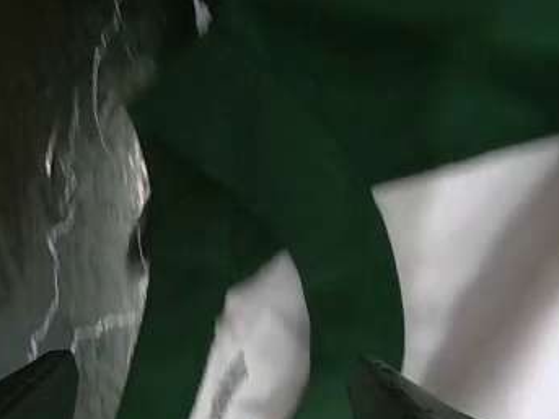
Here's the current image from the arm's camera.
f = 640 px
Q1. Quick one: depth of the point at (238, 349)? Use a full sentence.
A1. The image puts the point at (238, 349) at a depth of 0.180 m.

Q2. How far back from the lens is the green collar near (357, 300)? Use a full sentence.
A2. In camera coordinates, the green collar near (357, 300) has a depth of 0.170 m.

Q3. how far away is the point at (35, 97) from the camera in this shot
Use a full sentence.
A3. From the look of it, the point at (35, 97) is 0.162 m from the camera.

Q4. Work out how far the green collar near (357, 300) is from the point at (387, 46). Use a full sentence.
A4. A straight line from the green collar near (357, 300) to the point at (387, 46) would be 0.064 m long.

Q5. Say how much deeper the point at (70, 300) sits than the point at (387, 46). Use a full sentence.
A5. Behind the point at (387, 46), at a greater camera distance, sits the point at (70, 300), by 0.026 m.

Q6. Give the depth of the point at (367, 121) relative to the camera. Use a full sentence.
A6. Relative to the camera, the point at (367, 121) sits at a depth of 0.159 m.

Q7. Can you tell how far the point at (36, 202) is from the camera? Tell me briefly.
A7. The point at (36, 202) sits 0.170 m from the camera.

